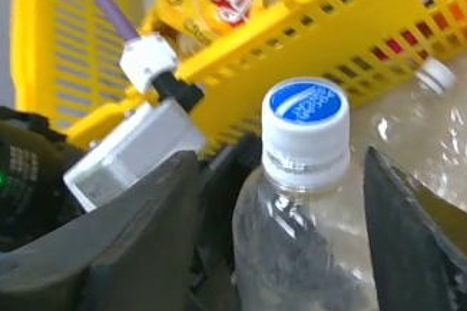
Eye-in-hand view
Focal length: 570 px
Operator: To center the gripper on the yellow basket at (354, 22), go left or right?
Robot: Right
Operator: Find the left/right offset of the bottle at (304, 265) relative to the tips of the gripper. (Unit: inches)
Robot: 0.3 in to the right
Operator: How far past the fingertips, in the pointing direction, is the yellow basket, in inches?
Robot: 9.3 in
